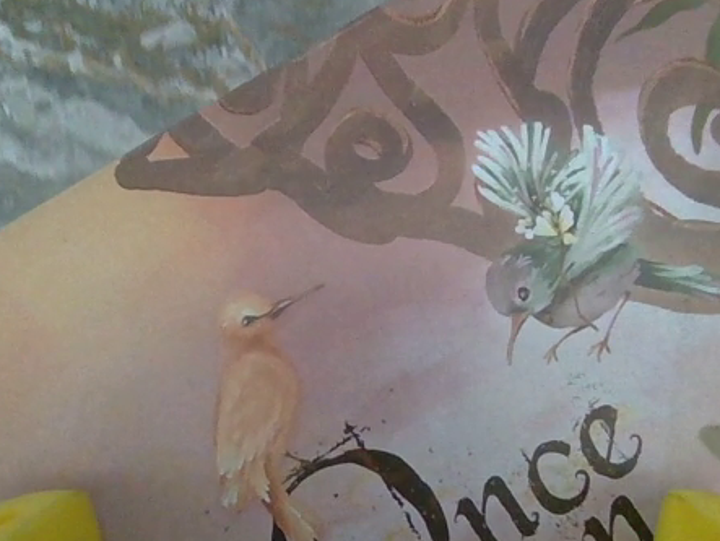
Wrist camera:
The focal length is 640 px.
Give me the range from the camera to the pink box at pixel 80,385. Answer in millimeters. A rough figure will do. 96 mm
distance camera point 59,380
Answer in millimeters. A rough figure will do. 96 mm
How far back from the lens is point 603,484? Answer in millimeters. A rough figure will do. 93 mm
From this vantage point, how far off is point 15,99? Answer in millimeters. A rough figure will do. 190 mm
